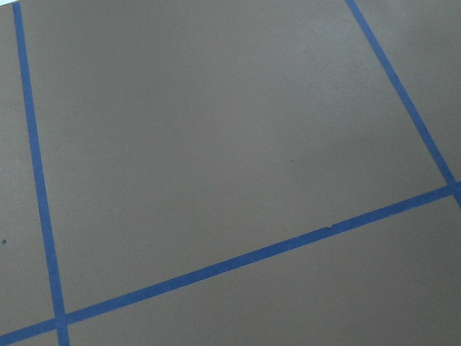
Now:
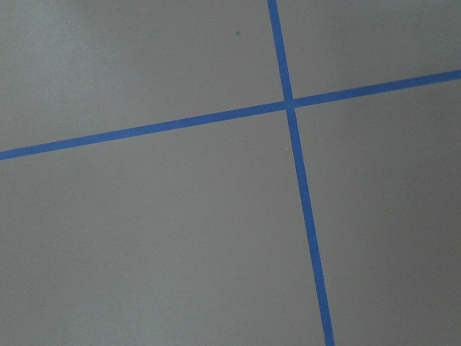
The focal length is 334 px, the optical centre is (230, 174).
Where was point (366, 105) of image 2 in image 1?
[151, 310]
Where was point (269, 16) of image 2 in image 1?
[39, 218]
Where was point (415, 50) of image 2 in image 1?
[199, 237]
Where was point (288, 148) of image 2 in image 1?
out of view
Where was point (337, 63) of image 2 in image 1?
[114, 263]
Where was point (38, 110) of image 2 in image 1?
out of view
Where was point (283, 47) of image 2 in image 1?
[53, 252]
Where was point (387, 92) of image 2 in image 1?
[172, 291]
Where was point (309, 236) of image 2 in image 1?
out of view
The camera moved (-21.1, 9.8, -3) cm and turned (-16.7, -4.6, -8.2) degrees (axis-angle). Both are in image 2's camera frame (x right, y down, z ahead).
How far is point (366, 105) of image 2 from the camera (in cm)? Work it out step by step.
In image 1: (151, 310)
Lens distortion: small
Corrected for the turn = (151, 310) rotated by (16.7, 4.6, 8.2) degrees = (173, 195)
Parallax in x = 173 - 366 = -193 px
Pixels from centre = 173 - 230 = -57 px
Depth = (focal length * move right - pixels from centre * move ahead) / parallax = (334 * (-21.1) - (-57) * (-3)) / (-193) = (-7047.4 - 171) / (-193) = -7218.4 / (-193) = 37.4 cm
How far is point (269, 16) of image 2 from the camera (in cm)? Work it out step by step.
In image 1: (39, 218)
Lens distortion: small
Corrected for the turn = (39, 218) rotated by (16.7, 4.6, 8.2) degrees = (73, 95)
Parallax in x = 73 - 269 = -196 px
Pixels from centre = 73 - 230 = -157 px
Depth = (focal length * move right - pixels from centre * move ahead) / parallax = (334 * (-21.1) - (-157) * (-3)) / (-196) = (-7047.4 - 471) / (-196) = -7518.4 / (-196) = 38.4 cm
